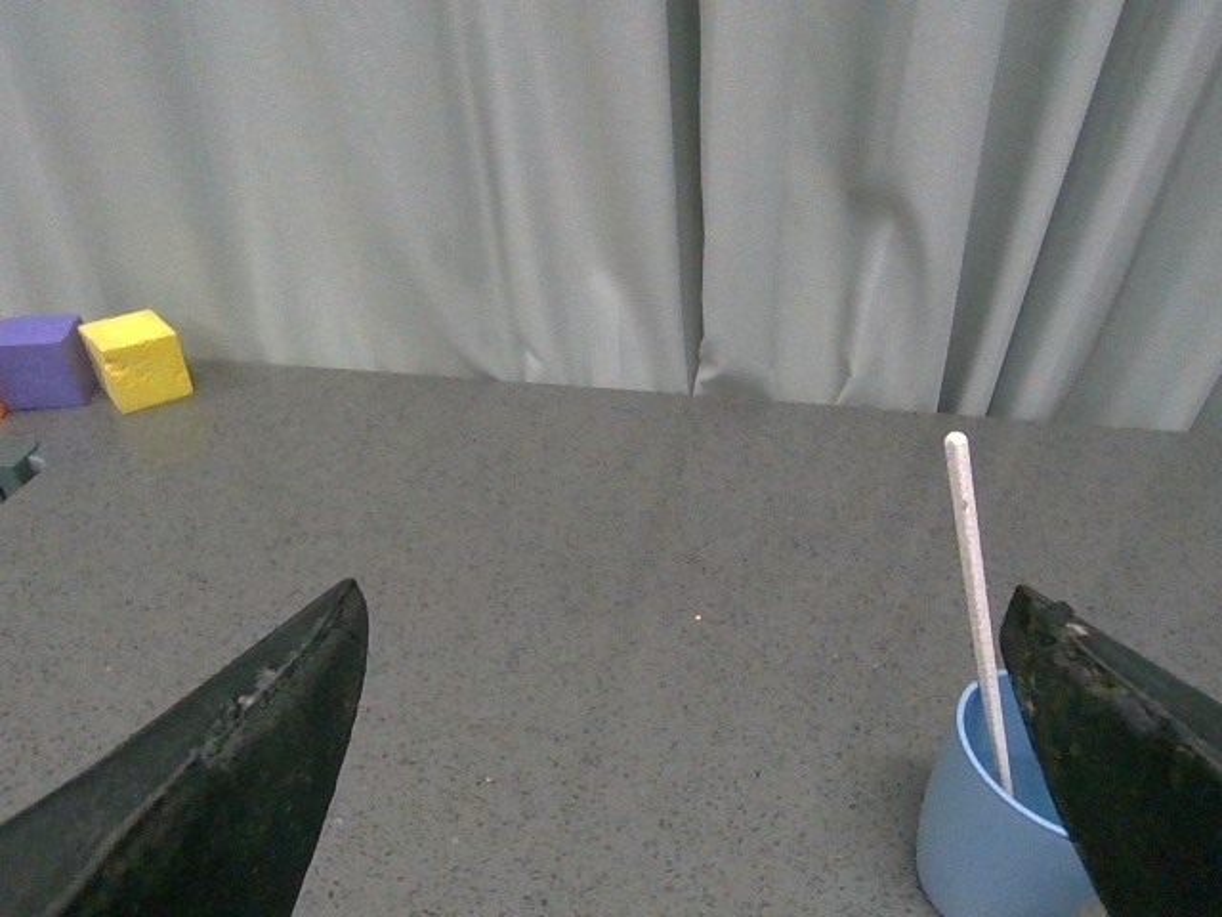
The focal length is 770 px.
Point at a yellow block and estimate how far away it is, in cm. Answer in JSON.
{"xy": [140, 362], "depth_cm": 62.9}
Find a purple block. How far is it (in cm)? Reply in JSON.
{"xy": [42, 362], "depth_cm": 61.6}
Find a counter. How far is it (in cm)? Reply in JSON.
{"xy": [575, 554], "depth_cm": 51.4}
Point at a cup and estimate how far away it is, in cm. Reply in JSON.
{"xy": [993, 824], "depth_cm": 27.3}
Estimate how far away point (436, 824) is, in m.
0.348
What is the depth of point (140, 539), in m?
0.504
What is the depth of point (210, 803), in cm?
6.5
